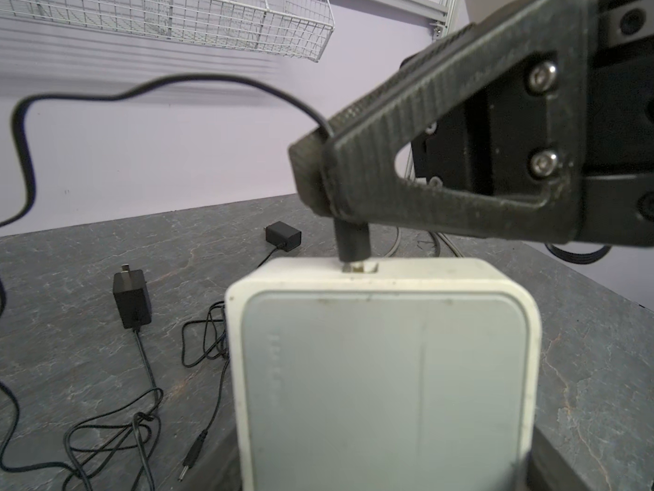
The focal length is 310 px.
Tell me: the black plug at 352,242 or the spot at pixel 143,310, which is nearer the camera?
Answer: That would be the black plug at 352,242.
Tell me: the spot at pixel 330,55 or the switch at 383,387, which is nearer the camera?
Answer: That would be the switch at 383,387.
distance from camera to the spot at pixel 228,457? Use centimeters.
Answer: Around 7.9 cm.
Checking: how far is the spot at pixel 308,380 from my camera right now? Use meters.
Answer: About 0.074 m.
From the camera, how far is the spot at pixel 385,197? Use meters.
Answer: The spot at pixel 385,197 sits about 0.068 m away.
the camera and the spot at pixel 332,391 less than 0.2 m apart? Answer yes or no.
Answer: Yes
